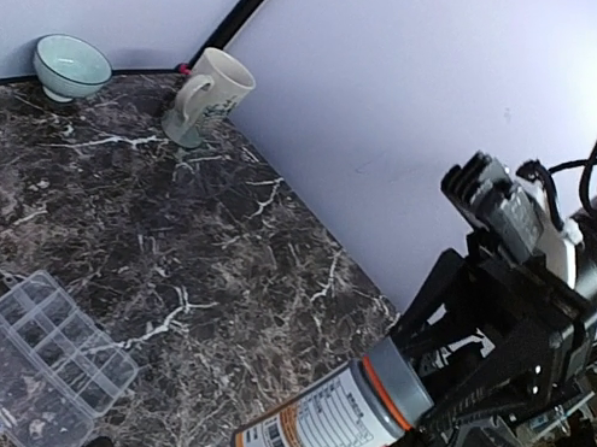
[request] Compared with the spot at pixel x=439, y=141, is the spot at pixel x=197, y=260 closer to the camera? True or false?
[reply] True.
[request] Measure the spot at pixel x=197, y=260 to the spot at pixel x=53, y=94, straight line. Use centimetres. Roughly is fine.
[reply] 30cm.
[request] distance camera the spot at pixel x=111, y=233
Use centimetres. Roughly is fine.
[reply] 42cm.
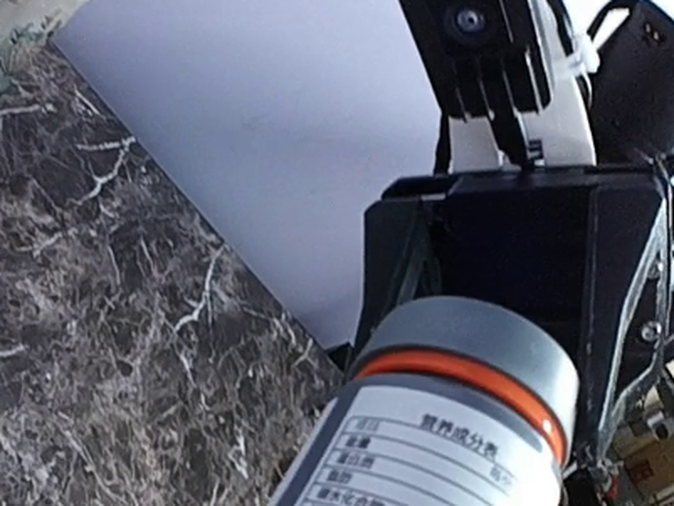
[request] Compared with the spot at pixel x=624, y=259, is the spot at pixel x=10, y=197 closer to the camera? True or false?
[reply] False.
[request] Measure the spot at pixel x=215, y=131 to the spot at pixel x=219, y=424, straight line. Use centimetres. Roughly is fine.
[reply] 39cm.
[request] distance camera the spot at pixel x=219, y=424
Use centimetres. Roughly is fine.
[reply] 50cm.
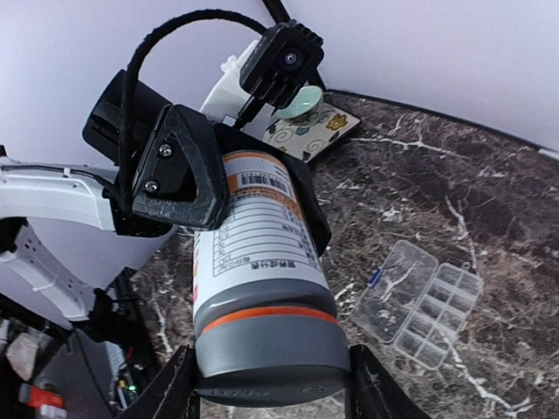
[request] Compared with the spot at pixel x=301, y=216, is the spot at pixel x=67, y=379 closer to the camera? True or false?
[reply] False.
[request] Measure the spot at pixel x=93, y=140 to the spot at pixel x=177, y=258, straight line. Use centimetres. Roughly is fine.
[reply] 44cm.
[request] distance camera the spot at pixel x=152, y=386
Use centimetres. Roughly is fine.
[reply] 7cm.
